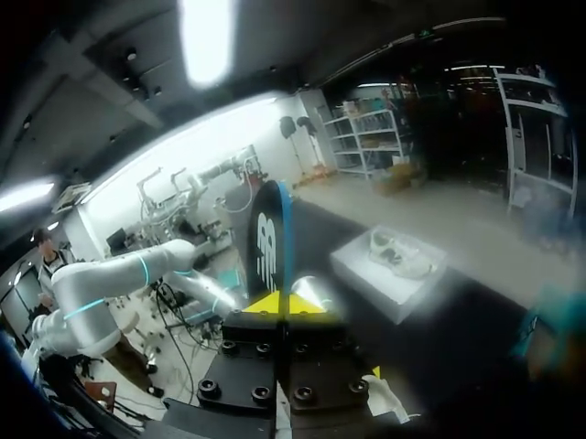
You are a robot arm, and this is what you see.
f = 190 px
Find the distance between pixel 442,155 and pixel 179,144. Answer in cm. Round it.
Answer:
567
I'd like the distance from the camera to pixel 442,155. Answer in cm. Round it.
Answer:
283
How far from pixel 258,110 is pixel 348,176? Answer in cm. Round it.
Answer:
276
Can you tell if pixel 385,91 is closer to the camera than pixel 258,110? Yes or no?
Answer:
Yes
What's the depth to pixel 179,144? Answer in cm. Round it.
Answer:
360
